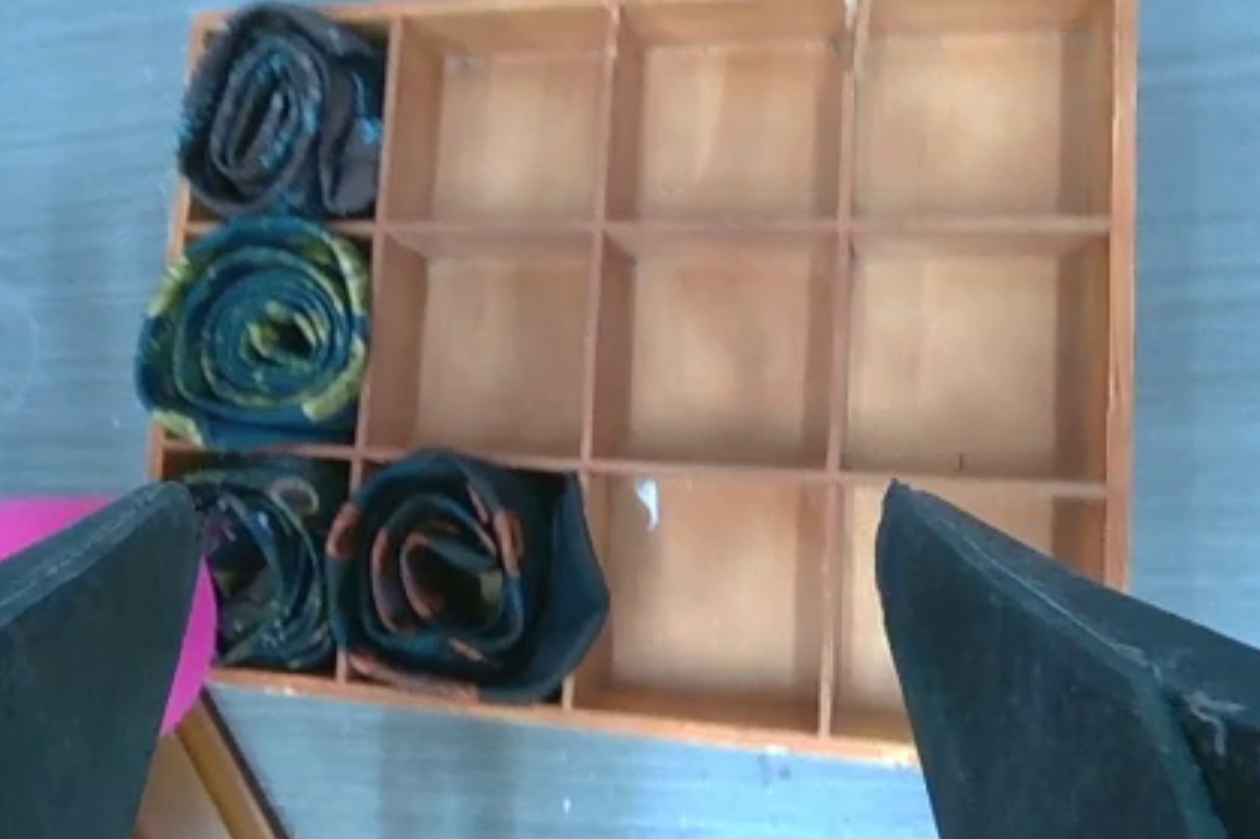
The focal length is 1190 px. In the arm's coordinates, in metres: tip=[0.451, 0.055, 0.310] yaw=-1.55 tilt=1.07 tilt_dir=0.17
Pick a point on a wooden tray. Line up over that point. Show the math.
Wooden tray: pixel (741, 254)
Where the gripper would land: (755, 559)
Gap right in the image: about -0.002 m
Gap up in the image: about 0.114 m
Image right, in the arm's axes = (cos(yaw), sin(yaw)) = (cos(-1.55), sin(-1.55)) = (0.021, -1.000)
Image up, in the arm's axes = (-sin(yaw), cos(yaw)) = (1.000, 0.021)
Move = gap right * image right + gap up * image up = -0.002 * (0.021, -1.000) + 0.114 * (1.000, 0.021) = (0.114, 0.004) m
Goal = tip + move = (0.451, 0.055) + (0.114, 0.004) = (0.565, 0.059) m
Distance to move = sqrt(0.114^2 + 0.004^2) = 0.114 m
Lined up already (within 0.02 m)? 0.114 >= 0.02, so no
